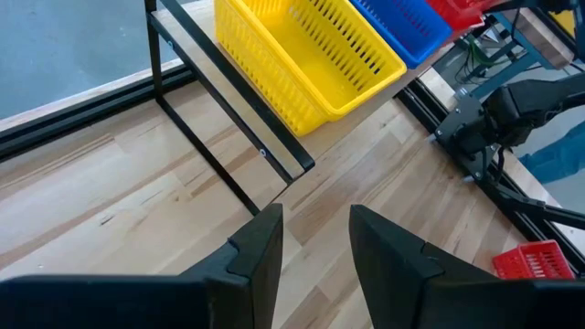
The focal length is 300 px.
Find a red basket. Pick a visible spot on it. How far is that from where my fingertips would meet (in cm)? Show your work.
Where the fingertips would meet: pixel (322, 219), depth ≈ 11.0 cm
Red basket: pixel (545, 260), depth ≈ 51.8 cm
Forward = object depth - fingertip depth = 51.8 - 11.0 = 40.8 cm
Right of the fingertips ≈ 43.3 cm
Down from the fingertips ≈ 14.7 cm
Total distance = sqrt(forward^2 + right^2 + down^2) = sqrt(40.8^2 + 43.3^2 + 14.7^2) = 61.3 cm
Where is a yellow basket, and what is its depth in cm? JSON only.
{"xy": [317, 60], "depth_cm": 31.0}
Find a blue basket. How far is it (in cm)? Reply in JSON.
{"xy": [411, 26], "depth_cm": 38.9}
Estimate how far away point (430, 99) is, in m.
0.619
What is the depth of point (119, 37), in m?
1.413
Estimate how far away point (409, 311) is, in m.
0.064
